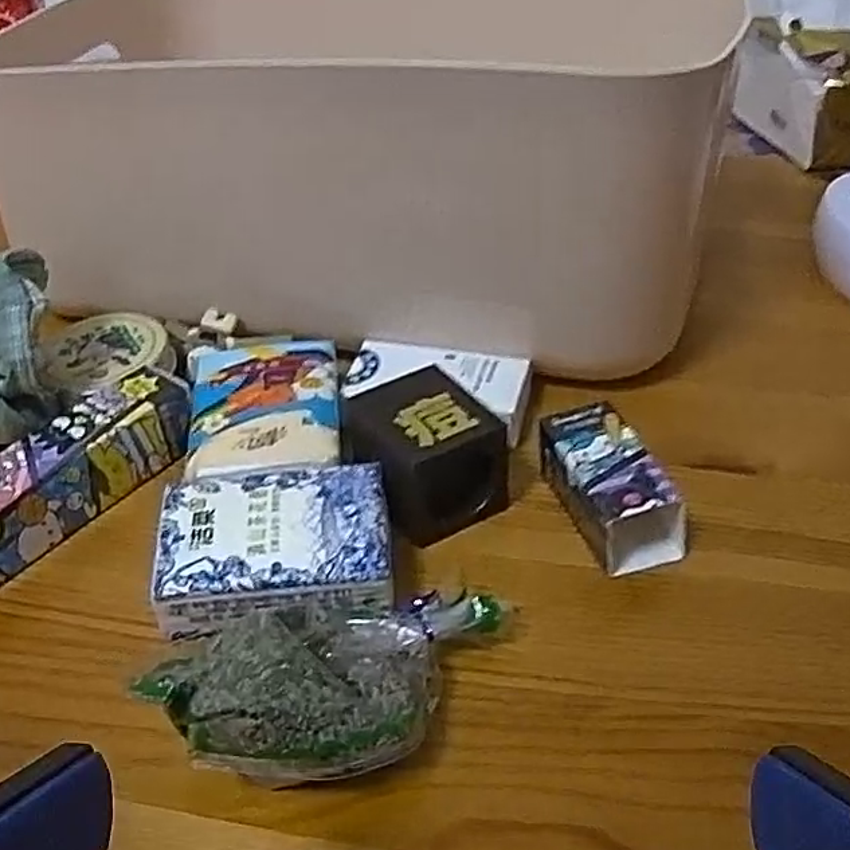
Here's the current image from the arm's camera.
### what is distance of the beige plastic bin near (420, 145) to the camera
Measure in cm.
Its depth is about 29.0 centimetres.

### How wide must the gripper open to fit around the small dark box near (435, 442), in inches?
Just about 1.5 inches.

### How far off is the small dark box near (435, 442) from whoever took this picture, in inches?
About 11.1 inches from the camera.

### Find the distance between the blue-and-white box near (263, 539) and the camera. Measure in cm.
The camera is 26.6 centimetres from the blue-and-white box near (263, 539).

